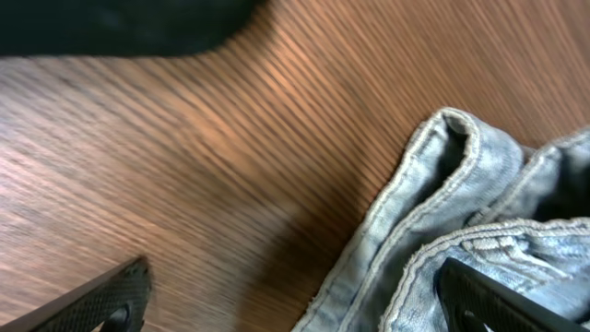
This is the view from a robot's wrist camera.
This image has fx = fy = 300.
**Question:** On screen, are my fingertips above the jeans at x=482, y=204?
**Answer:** No.

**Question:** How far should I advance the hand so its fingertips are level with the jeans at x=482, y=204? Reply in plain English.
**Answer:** 0.029 metres from the fingertips.

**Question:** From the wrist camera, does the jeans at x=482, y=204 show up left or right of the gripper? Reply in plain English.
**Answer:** It's right for the jeans at x=482, y=204.

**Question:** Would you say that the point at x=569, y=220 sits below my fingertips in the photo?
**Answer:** No.

